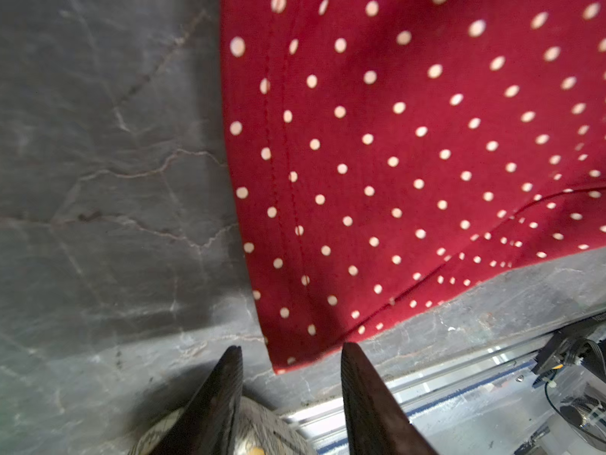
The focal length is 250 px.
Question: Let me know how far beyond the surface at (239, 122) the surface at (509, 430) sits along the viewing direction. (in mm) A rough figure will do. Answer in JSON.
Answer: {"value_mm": 451}

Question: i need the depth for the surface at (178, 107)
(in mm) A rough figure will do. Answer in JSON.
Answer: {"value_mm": 65}

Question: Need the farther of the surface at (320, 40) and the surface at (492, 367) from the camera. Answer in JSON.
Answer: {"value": "surface at (492, 367)"}

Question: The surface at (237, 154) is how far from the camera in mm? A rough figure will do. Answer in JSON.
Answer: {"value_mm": 72}

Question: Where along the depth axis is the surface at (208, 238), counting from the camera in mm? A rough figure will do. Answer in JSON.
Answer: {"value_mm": 87}

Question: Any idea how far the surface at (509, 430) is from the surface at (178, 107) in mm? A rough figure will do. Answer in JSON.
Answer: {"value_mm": 737}

